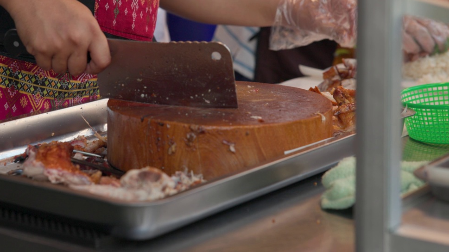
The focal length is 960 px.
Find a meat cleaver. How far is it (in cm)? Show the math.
Pixel: (162, 71)
Opposite edges: (6, 48), (234, 82)
Size in pixels = √((234 − 6)² + (82 − 48)²) = 231 px
True size ≈ 29.6 cm
Depth = focal length × true size ÷ size in pixels = 960 × 29.6 ÷ 231 = 123.0 cm
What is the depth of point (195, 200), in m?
1.017
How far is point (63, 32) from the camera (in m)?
1.255
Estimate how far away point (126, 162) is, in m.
1.192
